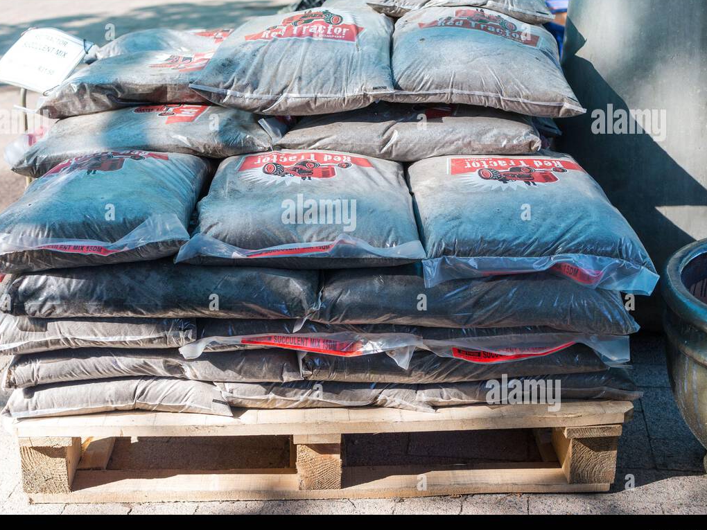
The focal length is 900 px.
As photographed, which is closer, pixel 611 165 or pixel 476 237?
pixel 476 237

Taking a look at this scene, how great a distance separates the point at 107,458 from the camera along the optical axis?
326 cm

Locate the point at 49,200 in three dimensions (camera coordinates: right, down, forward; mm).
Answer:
(-1005, -213, 2930)

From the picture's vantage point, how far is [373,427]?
2.99 m

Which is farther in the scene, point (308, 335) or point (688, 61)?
point (688, 61)

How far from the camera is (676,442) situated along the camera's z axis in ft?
11.2

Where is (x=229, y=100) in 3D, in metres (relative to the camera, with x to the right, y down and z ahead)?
(-0.47, -0.62, 3.37)

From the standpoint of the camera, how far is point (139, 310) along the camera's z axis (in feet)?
9.18

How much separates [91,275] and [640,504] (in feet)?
6.47

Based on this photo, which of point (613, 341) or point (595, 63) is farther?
point (595, 63)

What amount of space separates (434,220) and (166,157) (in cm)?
104

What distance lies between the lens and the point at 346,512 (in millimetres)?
3040

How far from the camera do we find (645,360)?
3.92 metres

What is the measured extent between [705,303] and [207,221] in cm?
165

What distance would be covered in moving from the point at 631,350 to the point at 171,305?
2.18m

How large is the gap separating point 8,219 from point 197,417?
0.89 m

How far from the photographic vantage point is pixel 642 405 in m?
3.63

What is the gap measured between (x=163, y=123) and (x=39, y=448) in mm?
1318

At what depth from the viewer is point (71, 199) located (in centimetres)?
292

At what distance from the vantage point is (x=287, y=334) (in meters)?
2.88

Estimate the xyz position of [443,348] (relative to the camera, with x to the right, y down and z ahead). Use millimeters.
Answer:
(290, 272, 2932)
